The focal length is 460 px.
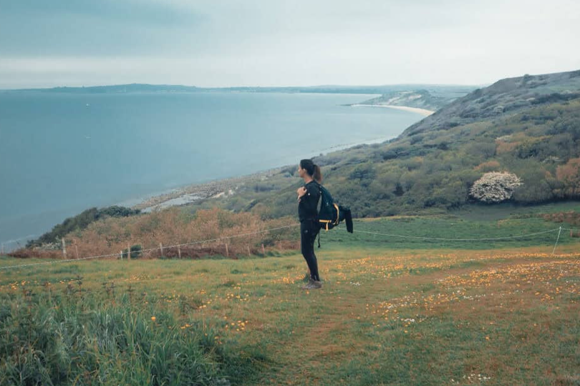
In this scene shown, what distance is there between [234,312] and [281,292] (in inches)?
88.9

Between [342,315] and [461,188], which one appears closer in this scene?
[342,315]

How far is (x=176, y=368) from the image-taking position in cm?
547

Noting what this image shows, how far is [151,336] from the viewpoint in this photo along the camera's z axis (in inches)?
237

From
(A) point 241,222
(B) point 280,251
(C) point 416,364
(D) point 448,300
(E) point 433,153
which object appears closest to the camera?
(C) point 416,364

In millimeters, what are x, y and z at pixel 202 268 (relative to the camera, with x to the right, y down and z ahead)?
(-3051, 2642, 16062)

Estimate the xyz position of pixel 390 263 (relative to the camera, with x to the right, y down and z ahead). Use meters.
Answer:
(4.05, 2.83, 18.55)

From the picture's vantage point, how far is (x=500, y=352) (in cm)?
647

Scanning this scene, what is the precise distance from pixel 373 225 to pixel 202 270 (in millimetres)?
25742

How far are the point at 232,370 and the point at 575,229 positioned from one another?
103 feet

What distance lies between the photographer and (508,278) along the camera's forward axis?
11843 millimetres

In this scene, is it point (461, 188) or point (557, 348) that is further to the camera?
point (461, 188)

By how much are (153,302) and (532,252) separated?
2014 cm

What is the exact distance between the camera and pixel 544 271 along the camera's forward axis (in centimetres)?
1253

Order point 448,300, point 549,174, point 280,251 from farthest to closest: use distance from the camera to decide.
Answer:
point 549,174 → point 280,251 → point 448,300

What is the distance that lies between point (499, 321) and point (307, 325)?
3.32 meters

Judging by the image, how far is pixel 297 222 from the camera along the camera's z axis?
43.0m

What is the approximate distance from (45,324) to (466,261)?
15.1 meters

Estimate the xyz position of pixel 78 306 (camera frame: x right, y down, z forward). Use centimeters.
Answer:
(-315, 170, 687)

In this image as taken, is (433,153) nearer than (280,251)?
No

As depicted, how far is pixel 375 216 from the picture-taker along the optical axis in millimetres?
55591

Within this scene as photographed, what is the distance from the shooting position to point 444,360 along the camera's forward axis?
638 centimetres

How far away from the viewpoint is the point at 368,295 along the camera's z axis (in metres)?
11.1
